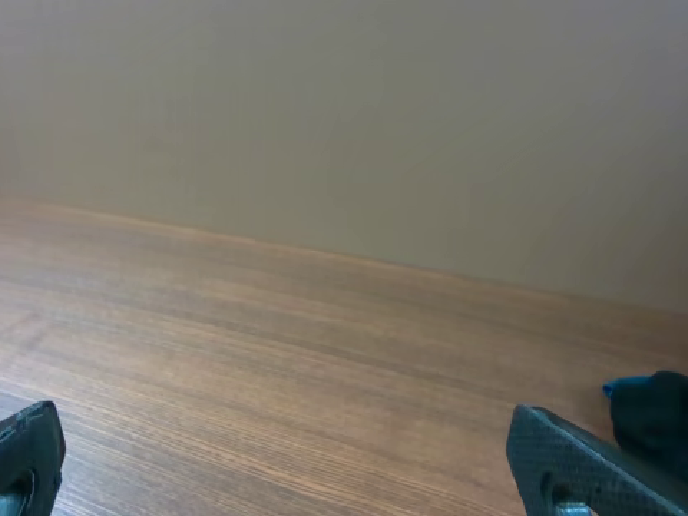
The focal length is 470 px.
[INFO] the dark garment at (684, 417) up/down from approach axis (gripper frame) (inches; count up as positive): -7.0
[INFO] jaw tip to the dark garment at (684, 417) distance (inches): 15.2
